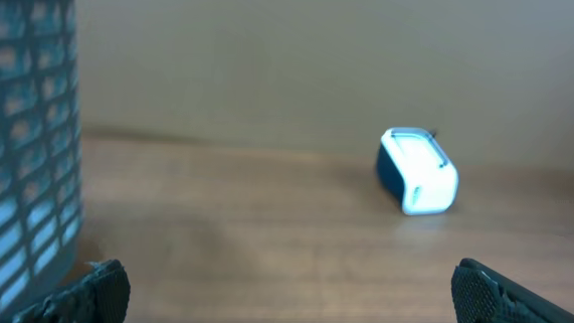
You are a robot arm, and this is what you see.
Relative to the camera, pixel x=358, y=97 sits at a depth of 0.603 metres.
Checking pixel x=509, y=301 against pixel x=218, y=78, the one with less depth is pixel x=509, y=301.
The depth at pixel x=305, y=88 is 0.590 metres.
The distance between the lens and pixel x=130, y=247 is 0.360 metres.
From the look of it, pixel x=37, y=215 is 0.247 metres from the camera.
